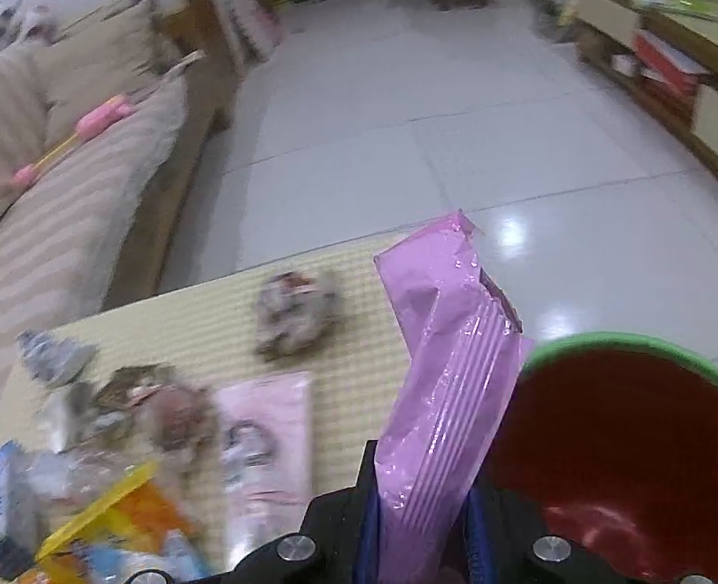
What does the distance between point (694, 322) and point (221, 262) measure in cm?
116.8

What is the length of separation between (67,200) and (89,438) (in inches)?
34.56

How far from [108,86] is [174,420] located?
150.3 centimetres

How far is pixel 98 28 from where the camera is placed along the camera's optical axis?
1.39 metres

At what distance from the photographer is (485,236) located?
110.3cm

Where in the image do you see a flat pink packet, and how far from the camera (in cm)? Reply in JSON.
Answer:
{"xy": [266, 439], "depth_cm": 30.5}

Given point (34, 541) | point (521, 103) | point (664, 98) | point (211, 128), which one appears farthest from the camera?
point (211, 128)

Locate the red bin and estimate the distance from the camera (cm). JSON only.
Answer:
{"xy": [643, 479], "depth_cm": 33.7}

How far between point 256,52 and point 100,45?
140.6cm

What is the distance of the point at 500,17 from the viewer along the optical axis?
2348 mm

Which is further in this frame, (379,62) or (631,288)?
(379,62)

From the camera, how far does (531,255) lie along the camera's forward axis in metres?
1.03

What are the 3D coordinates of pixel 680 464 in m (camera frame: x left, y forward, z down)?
(-0.259, 0.311, 0.137)

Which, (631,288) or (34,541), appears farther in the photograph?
(631,288)

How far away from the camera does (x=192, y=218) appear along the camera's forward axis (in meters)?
1.52

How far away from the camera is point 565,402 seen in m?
0.33

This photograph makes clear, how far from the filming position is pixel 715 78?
3.150 ft

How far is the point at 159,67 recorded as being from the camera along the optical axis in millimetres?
1520

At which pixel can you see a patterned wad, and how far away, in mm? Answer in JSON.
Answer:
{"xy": [298, 306], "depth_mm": 380}

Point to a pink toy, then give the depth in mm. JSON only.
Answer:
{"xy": [70, 141], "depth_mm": 1305}

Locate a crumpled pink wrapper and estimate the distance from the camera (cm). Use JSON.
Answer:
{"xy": [447, 408], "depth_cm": 9.9}

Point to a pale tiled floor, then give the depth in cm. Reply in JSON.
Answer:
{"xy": [423, 109], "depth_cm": 164.1}

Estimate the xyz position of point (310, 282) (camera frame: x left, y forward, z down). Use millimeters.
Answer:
(40, 395, -8)
